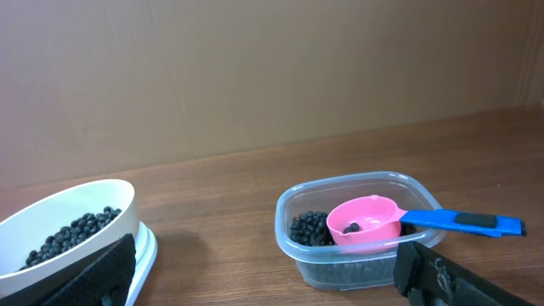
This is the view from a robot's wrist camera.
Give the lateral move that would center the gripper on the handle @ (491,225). 16.7 centimetres to the right
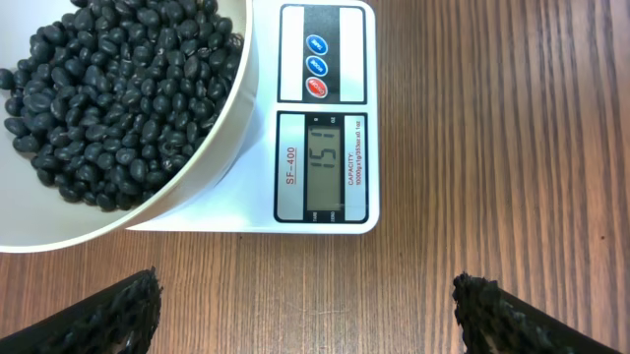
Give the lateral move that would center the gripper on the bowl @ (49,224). 12.1 centimetres to the left
